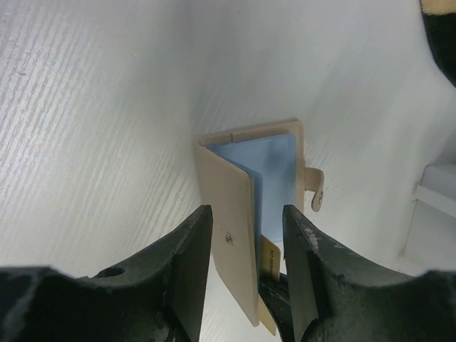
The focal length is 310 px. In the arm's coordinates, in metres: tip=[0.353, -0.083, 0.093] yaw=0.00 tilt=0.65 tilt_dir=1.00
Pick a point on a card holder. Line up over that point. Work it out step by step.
Card holder: pixel (244, 182)
Where the gripper would land: (233, 195)
Offset right in the picture ~ 0.003 m
Offset up in the picture ~ 0.011 m
Picture right, in the arm's axes = (cos(yaw), sin(yaw)) = (cos(0.00), sin(0.00)) = (1.000, 0.000)
Picture up, in the arm's axes = (-sin(yaw), cos(yaw)) = (0.000, 1.000)
Move = offset right * picture right + offset up * picture up = 0.003 * (1.000, 0.000) + 0.011 * (0.000, 1.000) = (0.003, 0.011) m
Goal = tip + move = (0.353, -0.083) + (0.003, 0.011) = (0.356, -0.072) m
Length of the move = sqrt(0.003**2 + 0.011**2) = 0.011 m
Lined up before moving (within 0.02 m)? 0.011 < 0.02, so yes
